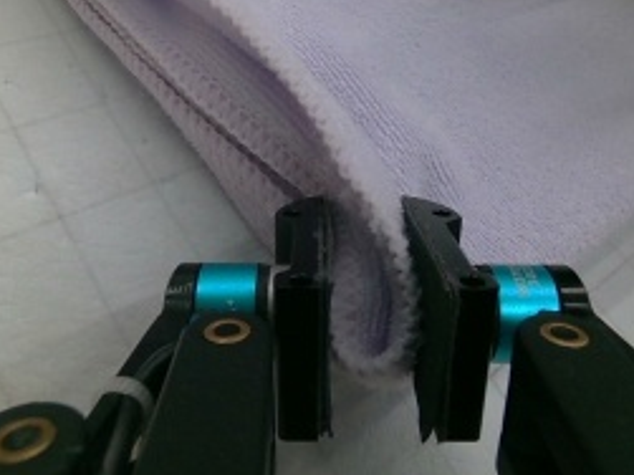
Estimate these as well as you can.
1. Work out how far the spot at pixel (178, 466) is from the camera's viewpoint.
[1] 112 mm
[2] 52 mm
[2]
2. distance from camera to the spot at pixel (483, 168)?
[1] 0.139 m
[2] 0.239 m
[1]
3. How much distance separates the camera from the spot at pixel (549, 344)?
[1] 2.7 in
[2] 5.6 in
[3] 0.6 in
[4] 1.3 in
[1]
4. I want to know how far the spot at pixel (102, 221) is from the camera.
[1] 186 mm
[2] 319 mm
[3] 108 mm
[3]
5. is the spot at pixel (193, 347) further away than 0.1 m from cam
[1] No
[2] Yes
[1]
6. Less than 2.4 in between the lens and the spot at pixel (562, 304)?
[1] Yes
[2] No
[2]
